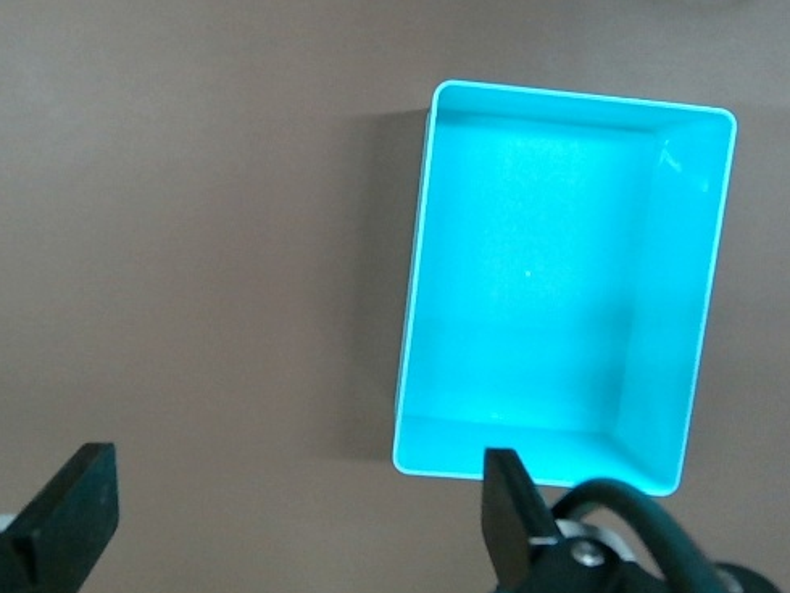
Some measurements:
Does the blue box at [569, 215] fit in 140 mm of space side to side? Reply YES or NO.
NO
